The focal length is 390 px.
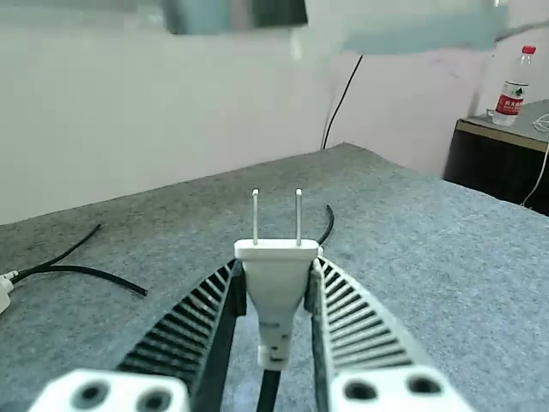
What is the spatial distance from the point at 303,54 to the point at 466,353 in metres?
0.477

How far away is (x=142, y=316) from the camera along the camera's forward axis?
325mm

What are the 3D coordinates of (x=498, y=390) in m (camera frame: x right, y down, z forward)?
(0.165, 0.135, 0.285)

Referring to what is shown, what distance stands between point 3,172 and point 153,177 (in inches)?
6.77

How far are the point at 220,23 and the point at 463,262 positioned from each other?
1.364 ft

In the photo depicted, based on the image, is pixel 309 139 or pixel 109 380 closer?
pixel 109 380

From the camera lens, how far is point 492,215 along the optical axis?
0.552 meters

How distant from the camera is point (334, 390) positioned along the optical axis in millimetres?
73

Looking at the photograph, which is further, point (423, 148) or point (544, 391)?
point (423, 148)

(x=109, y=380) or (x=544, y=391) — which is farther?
(x=544, y=391)

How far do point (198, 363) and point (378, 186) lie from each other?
0.572 meters

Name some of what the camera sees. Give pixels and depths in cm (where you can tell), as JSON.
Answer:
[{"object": "two-prong plug", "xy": [276, 293], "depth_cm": 12.9}, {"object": "clear bottle", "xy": [515, 82]}, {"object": "dark cabinet", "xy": [506, 159], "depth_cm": 110.2}]

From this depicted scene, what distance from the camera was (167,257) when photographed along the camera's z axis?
0.406 meters

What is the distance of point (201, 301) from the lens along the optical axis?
105 millimetres

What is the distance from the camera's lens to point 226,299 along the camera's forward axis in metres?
0.110

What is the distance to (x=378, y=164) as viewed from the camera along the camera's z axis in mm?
717

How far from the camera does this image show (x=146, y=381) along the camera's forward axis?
73 millimetres

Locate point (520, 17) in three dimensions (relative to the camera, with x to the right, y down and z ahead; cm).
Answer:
(64.2, -49.3, 100.7)
